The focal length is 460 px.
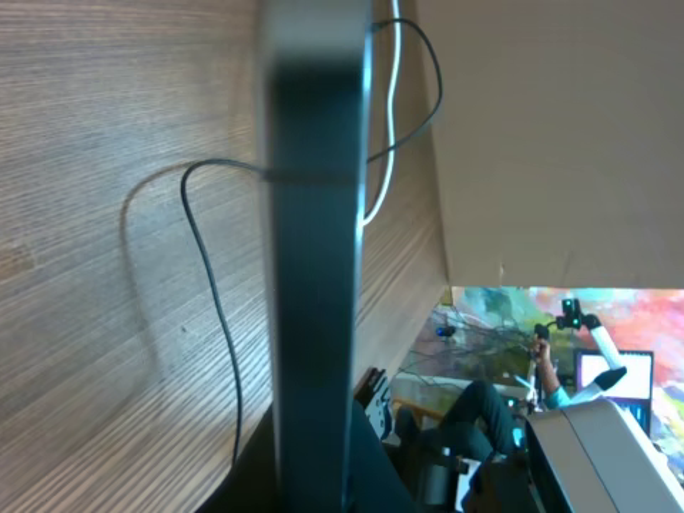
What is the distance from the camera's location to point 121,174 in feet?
1.048

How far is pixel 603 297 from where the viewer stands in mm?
2321

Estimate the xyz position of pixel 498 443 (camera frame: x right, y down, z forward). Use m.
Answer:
(0.567, 0.683, 1.703)

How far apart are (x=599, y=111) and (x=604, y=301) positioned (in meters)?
1.861

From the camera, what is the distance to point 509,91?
0.796 metres

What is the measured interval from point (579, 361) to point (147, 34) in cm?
249.5

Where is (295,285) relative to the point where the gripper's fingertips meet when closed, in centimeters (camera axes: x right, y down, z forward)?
(0.0, -3.0, -3.8)

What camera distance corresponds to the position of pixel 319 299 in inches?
2.28

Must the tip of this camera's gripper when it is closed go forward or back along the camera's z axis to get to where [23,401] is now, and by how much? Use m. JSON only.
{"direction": "forward", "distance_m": 0.168}

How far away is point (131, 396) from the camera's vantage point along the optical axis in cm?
32.8

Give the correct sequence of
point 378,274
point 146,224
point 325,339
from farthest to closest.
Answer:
point 378,274
point 146,224
point 325,339

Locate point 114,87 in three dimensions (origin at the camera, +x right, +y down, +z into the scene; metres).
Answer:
(-0.159, -0.118, 0.313)

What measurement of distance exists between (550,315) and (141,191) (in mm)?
2462

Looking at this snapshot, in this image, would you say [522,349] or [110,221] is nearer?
[110,221]

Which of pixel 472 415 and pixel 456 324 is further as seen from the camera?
pixel 456 324

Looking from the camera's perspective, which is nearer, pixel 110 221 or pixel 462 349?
pixel 110 221

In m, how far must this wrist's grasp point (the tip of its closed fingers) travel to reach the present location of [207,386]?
0.329

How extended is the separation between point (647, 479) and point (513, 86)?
78.8cm

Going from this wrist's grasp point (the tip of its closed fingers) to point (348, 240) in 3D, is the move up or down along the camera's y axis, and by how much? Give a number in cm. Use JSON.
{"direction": "up", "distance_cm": 3.6}

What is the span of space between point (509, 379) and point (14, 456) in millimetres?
2378

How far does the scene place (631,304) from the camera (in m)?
2.280

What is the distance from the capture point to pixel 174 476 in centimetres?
36.4

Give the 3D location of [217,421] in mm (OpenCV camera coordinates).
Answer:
(-111, 147, 405)

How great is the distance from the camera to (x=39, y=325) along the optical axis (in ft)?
0.889

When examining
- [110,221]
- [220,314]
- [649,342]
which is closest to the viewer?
[110,221]

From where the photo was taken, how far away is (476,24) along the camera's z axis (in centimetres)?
77.6

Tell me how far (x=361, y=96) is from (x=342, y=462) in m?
0.050
